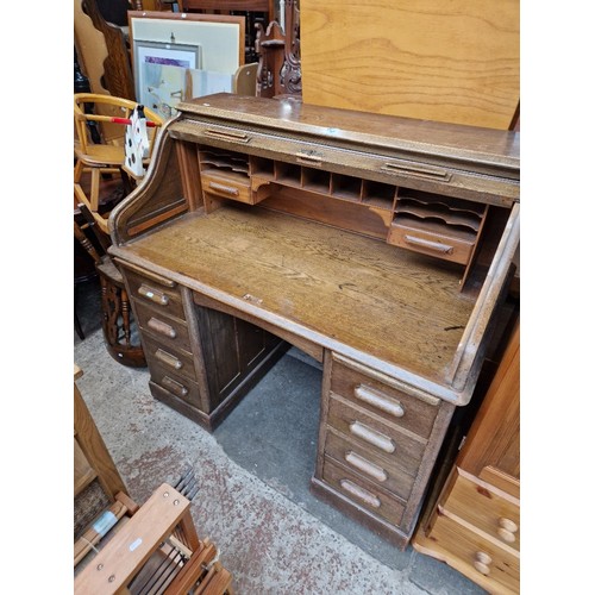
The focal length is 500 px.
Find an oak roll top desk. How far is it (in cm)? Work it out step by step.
Location: (324, 275)
Edge pixels: (163, 129), (463, 404)
Apparent size = √((463 − 163)² + (404 − 129)²) = 407 px
True size ≈ 128.7 cm
Depth = focal length × true size / apparent size = 500 × 128.7 / 407 = 158.1 cm
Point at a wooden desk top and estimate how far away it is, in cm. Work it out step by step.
Location: (319, 287)
Edge pixels: (116, 248), (462, 330)
Apparent size = √((462 − 116)² + (330 − 248)²) = 356 px
True size ≈ 113.9 cm
Depth = focal length × true size / apparent size = 500 × 113.9 / 356 = 160.0 cm
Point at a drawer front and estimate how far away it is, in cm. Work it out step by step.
Location: (383, 400)
Edge pixels: (331, 373), (432, 425)
Apparent size = √((432 − 331)² + (425 − 373)²) = 114 px
True size ≈ 31.7 cm
Depth = focal length × true size / apparent size = 500 × 31.7 / 114 = 139.0 cm
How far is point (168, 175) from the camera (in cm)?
181.0
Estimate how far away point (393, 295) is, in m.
1.56
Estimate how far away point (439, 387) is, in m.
1.26
